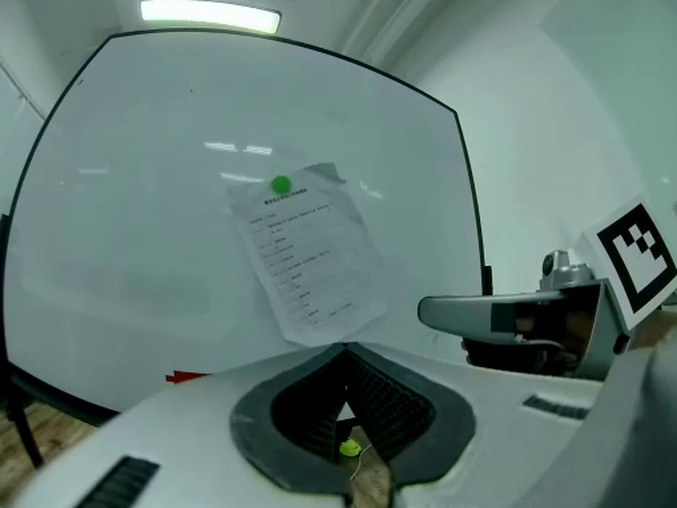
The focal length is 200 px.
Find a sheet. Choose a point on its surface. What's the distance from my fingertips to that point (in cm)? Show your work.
Where the fingertips would meet: at (354, 338), depth ≈ 11.0 cm
Sheet: at (309, 254), depth ≈ 33.1 cm
Forward = object depth - fingertip depth = 33.1 - 11.0 = 22.1 cm
Right of the fingertips ≈ -6.0 cm
Down from the fingertips ≈ -4.0 cm
Straight-line distance = √(forward² + right² + down²) = √(22.1² + (-6.0)² + (-4.0)²) = 23.2 cm
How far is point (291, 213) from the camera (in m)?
0.332
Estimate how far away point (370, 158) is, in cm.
41.3
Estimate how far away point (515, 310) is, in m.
0.096
